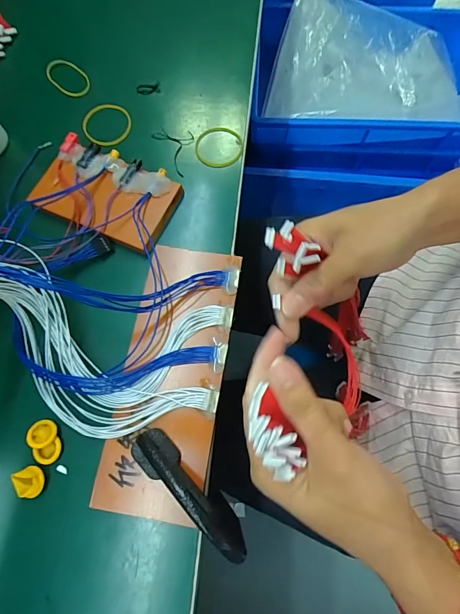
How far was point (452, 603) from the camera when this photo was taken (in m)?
0.210

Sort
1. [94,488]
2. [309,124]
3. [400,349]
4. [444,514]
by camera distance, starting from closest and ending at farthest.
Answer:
[94,488] < [444,514] < [400,349] < [309,124]

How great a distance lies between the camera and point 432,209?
0.931 ft

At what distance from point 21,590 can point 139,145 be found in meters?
0.456

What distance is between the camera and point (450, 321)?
0.328 metres

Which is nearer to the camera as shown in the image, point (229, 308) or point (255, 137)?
point (229, 308)

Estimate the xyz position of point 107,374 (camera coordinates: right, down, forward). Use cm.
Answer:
(-9.1, 5.0, 27.2)

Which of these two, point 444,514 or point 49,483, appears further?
point 444,514

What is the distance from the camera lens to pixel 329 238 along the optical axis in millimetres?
278

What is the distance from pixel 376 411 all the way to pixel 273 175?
1.518 ft

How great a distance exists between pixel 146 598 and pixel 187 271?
226 millimetres

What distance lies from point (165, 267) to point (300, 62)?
59.4 centimetres

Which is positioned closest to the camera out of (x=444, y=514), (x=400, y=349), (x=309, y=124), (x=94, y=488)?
(x=94, y=488)

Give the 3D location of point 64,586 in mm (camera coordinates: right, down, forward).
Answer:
(-108, 183, 241)

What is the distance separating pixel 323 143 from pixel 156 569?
2.315 feet

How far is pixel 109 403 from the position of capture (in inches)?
10.48

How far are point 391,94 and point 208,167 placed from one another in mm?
573

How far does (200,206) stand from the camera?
33.1cm

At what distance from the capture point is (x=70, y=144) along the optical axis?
334 mm

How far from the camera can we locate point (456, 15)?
0.708m

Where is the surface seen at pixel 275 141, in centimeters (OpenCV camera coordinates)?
(8.7, -31.9, 71.1)

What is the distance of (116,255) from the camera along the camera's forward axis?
1.050 feet

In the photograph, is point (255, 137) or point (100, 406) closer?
point (100, 406)
